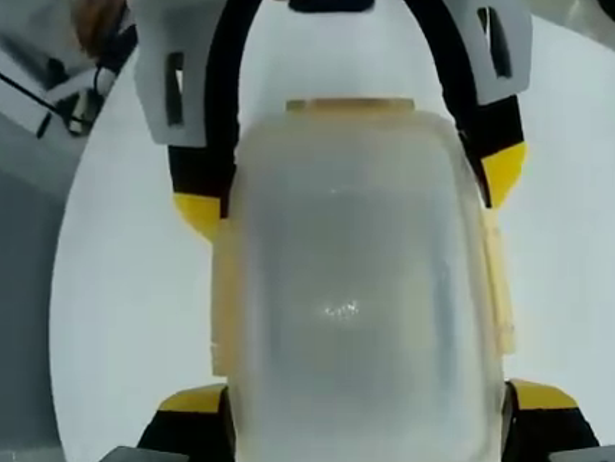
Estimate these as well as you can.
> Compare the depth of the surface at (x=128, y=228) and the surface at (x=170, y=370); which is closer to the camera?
the surface at (x=170, y=370)
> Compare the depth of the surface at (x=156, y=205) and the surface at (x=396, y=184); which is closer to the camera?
the surface at (x=396, y=184)
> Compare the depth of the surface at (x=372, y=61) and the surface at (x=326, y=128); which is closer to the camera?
the surface at (x=326, y=128)
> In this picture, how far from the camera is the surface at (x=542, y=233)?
roughly 0.18 m
